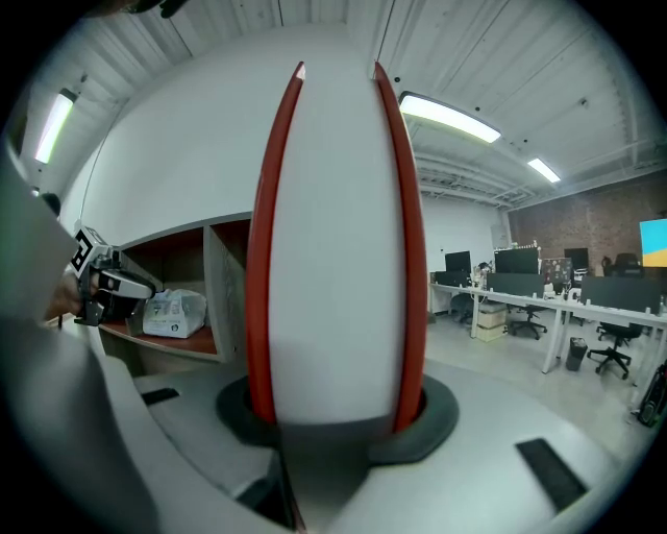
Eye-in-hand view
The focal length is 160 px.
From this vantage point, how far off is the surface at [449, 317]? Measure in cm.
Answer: Approx. 287.4 centimeters.
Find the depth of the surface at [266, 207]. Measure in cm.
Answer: Approx. 5.1 centimeters.
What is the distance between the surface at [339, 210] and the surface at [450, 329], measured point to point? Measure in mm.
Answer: Approx. 3330 millimeters.
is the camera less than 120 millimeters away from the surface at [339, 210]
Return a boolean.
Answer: True
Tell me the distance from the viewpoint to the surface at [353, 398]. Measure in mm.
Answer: Approx. 46 millimeters.
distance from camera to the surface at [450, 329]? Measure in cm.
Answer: Approx. 239.2 centimeters.
